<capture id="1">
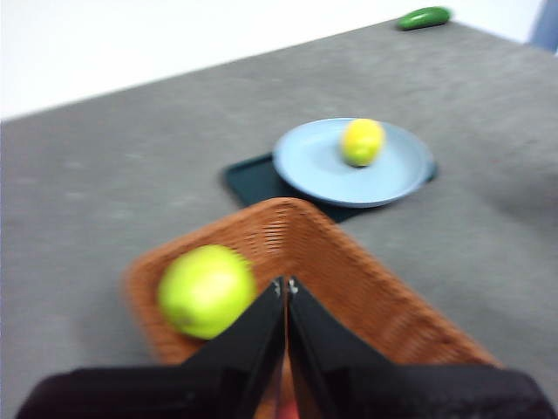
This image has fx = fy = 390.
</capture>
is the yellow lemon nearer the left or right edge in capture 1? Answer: Right.
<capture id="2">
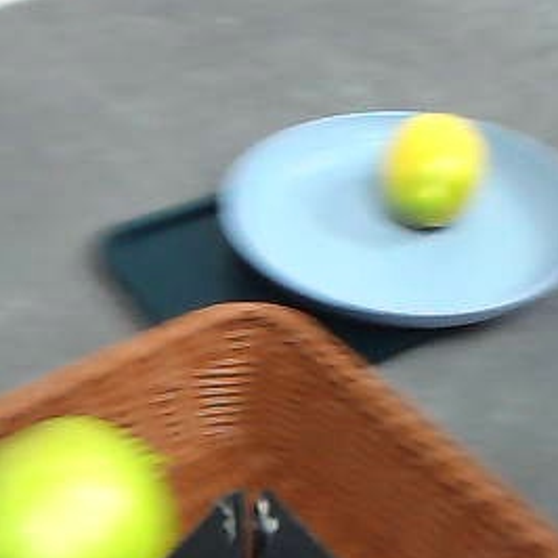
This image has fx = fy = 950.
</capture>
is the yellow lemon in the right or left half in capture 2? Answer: Right.
